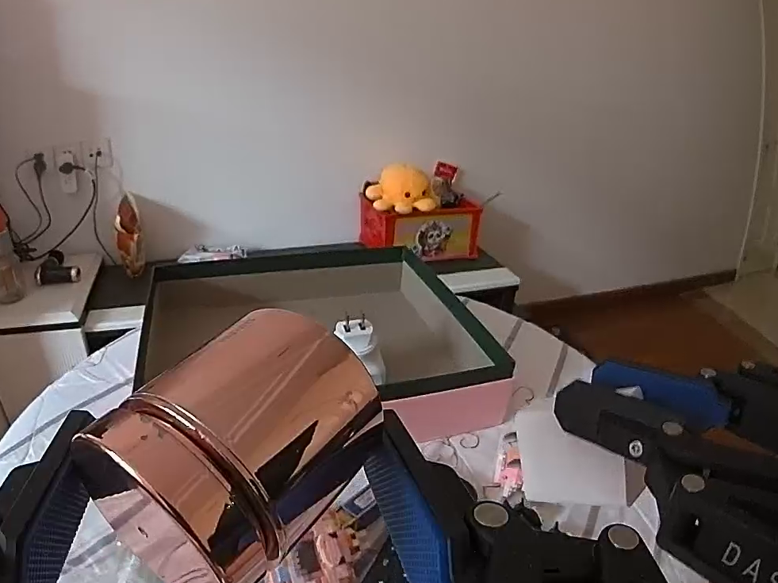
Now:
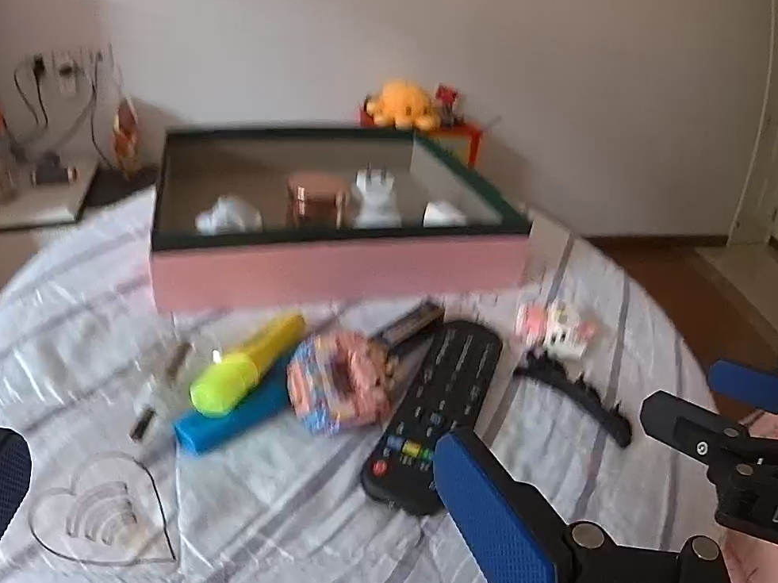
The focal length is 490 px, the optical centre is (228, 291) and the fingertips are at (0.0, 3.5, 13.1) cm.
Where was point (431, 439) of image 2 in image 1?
out of view
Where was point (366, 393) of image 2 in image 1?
[330, 570]
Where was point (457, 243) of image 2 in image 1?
[437, 393]
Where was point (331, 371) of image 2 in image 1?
[297, 551]
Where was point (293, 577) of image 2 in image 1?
out of view
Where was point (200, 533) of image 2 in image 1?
out of view
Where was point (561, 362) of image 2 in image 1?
[536, 509]
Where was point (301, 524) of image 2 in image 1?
out of view
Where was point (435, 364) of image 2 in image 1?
[401, 536]
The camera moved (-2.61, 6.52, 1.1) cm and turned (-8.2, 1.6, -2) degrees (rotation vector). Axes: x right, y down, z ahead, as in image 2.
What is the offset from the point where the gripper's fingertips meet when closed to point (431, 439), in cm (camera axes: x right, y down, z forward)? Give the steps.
In image 1: out of view, so can't triangulate
Depth ~ 21.7 cm
Right of the camera ~ 9.9 cm
Down from the camera ~ 7.3 cm
Offset = (right, down, depth) - fingertips = (9.9, 7.3, 21.7) - (0.0, 3.5, 13.1) = (9.9, 3.8, 8.6) cm
If I closed now, would that point be between the fingertips? no
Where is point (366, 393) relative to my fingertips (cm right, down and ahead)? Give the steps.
In image 1: (330, 570)
Lens distortion: too large to triangulate
Depth ~ 23.3 cm
Right of the camera ~ 6.9 cm
Down from the camera ~ 5.1 cm
Offset = (right, down, depth) - fingertips = (6.9, 5.1, 23.3) - (0.0, 3.5, 13.1) = (6.9, 1.6, 10.2) cm
If I closed now, would that point be between the fingertips? no
